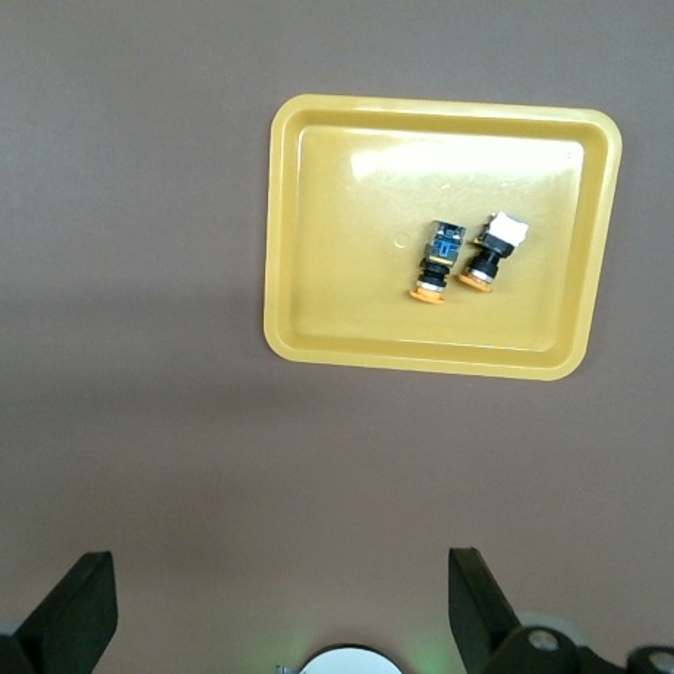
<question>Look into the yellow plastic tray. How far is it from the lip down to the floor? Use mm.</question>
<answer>23</answer>
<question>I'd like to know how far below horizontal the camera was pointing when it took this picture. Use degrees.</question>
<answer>77</answer>
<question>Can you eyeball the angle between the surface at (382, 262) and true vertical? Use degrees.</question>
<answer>90</answer>
